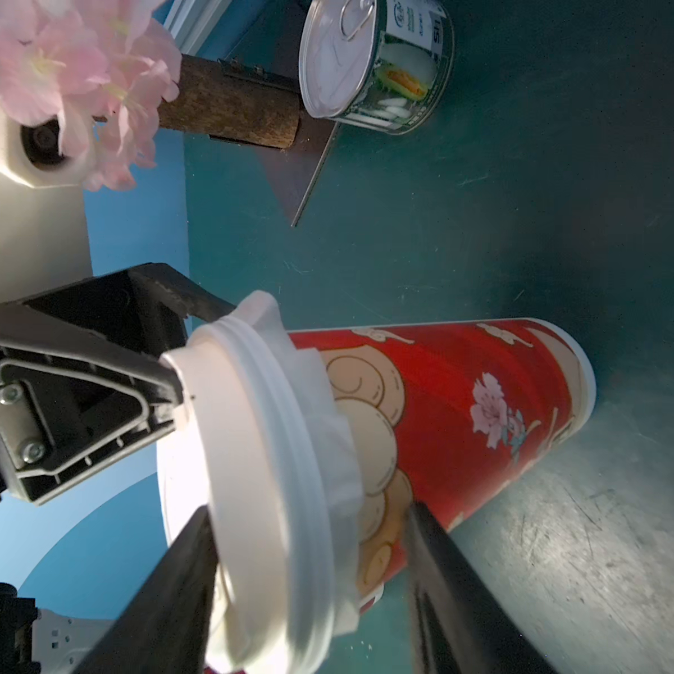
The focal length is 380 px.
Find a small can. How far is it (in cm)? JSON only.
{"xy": [375, 54], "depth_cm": 20.1}
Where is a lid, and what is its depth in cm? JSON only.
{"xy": [341, 22], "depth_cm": 22.0}
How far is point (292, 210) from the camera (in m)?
0.392
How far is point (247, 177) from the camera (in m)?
0.482
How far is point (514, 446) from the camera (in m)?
0.133
